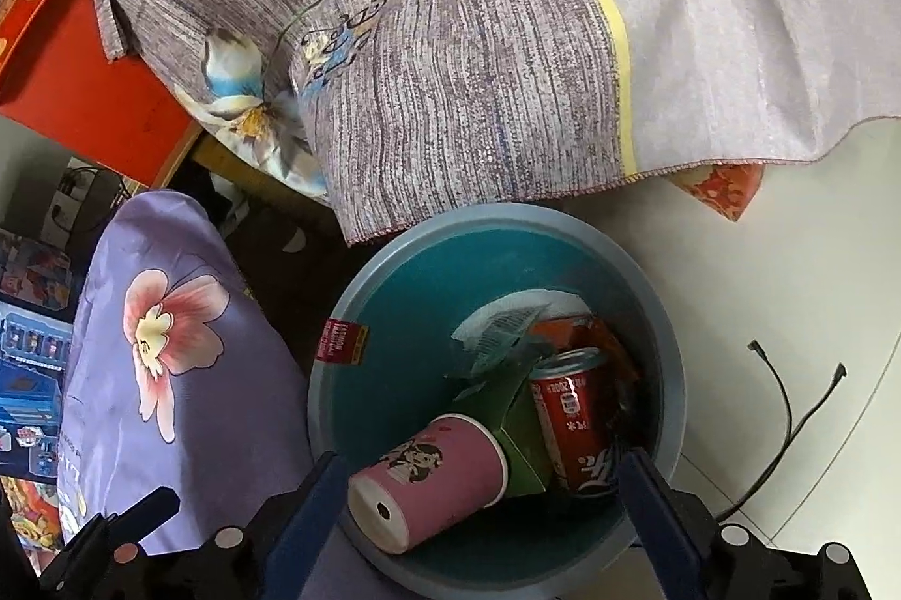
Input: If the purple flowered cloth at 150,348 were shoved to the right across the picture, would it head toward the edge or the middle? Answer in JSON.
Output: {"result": "the middle"}
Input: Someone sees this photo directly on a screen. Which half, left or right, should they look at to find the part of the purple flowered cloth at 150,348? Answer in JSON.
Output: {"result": "left"}
